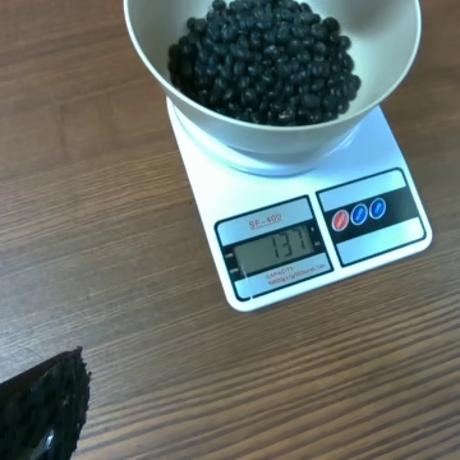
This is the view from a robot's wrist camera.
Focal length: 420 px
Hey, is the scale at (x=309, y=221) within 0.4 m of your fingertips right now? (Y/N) Y
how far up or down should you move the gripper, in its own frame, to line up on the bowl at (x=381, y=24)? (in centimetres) It's 7.5 cm up in the gripper's frame.
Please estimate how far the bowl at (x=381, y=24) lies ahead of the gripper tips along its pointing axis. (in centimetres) 23.7 cm from the fingertips.
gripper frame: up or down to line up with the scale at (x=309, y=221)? You'd move down.
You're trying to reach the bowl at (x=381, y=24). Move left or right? Right.
